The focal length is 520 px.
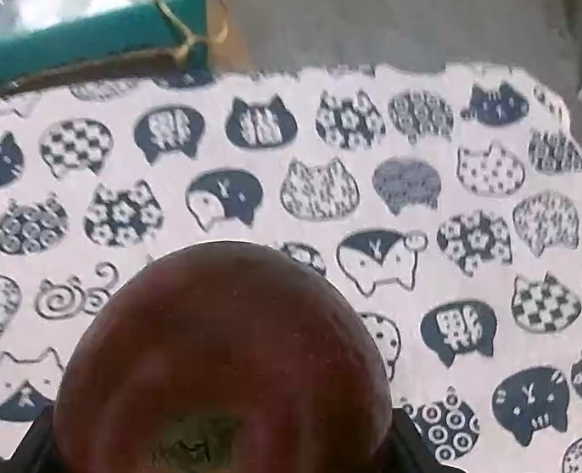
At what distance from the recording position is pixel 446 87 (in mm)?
313

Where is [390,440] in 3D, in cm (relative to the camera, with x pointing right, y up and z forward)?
(2.0, -3.9, 9.6)

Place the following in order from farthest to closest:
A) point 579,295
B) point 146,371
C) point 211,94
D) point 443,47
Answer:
point 443,47 → point 211,94 → point 579,295 → point 146,371

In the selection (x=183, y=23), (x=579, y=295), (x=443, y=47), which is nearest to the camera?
(x=579, y=295)

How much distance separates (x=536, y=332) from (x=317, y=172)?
0.466 ft

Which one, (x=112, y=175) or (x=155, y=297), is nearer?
(x=155, y=297)

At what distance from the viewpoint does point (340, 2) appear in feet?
3.46

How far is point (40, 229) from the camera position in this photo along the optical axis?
9.99 inches

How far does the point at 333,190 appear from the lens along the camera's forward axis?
281 millimetres

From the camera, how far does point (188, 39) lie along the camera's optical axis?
0.42 meters

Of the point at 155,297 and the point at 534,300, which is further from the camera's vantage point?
the point at 534,300

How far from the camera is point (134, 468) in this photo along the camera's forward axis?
0.07m

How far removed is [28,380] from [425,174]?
235 millimetres

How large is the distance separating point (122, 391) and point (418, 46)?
41.19 inches

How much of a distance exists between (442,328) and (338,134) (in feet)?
0.40

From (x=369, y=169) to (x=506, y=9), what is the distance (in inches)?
44.43

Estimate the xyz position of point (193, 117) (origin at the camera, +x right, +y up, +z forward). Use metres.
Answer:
(-0.052, 0.066, 0.281)

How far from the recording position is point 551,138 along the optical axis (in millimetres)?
292

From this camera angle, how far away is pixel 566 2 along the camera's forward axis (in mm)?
1224

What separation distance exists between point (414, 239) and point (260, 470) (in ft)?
0.69

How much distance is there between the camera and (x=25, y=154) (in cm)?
26.4

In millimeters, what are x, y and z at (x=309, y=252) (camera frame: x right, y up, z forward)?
(9, -8, 265)

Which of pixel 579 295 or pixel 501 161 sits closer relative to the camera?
pixel 579 295
